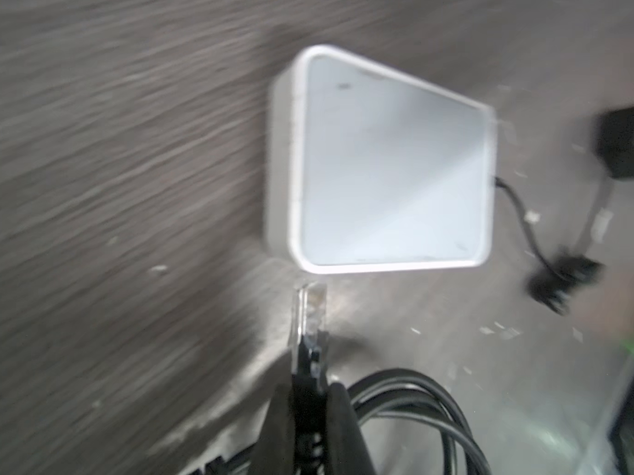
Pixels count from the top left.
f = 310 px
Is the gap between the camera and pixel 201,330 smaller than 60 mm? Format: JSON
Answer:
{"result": false}
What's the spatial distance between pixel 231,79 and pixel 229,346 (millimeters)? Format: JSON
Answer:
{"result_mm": 88}
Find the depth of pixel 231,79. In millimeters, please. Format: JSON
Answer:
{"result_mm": 104}
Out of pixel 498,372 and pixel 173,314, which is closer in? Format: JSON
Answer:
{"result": "pixel 173,314"}
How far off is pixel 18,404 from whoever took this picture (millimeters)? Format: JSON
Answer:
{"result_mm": 81}
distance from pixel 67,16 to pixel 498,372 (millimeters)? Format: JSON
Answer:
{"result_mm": 256}
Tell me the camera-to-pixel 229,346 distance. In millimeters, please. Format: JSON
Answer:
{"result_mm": 110}
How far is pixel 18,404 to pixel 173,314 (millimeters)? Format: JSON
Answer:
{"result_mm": 42}
